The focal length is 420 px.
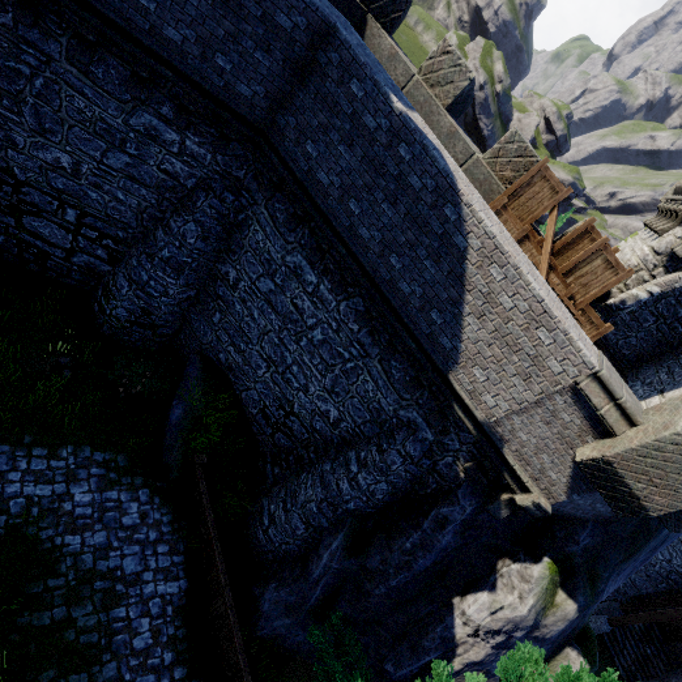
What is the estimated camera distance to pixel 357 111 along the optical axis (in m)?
8.56

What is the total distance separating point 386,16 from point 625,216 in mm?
74416

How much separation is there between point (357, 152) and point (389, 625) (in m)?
11.9

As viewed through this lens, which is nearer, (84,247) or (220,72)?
(220,72)

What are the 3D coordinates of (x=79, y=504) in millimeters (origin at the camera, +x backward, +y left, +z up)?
(-10254, 6460, -4060)

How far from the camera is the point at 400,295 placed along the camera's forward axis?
362 inches

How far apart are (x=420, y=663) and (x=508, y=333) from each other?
8584mm

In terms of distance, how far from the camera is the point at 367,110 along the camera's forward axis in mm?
8442

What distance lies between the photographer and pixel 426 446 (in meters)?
10.5

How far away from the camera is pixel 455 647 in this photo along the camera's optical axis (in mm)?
10192

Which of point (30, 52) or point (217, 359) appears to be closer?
point (30, 52)

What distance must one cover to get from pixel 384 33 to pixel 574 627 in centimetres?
1702

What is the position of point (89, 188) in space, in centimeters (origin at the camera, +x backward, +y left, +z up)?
(-1109, 650, 391)

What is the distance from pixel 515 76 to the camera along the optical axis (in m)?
77.2

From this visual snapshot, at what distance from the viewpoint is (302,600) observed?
1128cm

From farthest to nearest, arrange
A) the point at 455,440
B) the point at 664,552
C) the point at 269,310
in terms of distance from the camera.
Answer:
the point at 664,552 > the point at 269,310 > the point at 455,440

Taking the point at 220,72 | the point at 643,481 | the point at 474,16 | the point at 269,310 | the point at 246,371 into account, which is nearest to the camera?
the point at 643,481

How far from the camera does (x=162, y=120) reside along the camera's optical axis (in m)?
9.93

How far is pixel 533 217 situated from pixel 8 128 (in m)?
12.7

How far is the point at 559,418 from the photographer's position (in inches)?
324

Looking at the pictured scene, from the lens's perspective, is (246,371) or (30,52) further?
(246,371)

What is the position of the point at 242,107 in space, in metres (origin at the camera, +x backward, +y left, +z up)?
(-9.34, 2.14, 5.05)

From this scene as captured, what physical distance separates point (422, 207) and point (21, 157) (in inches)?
382
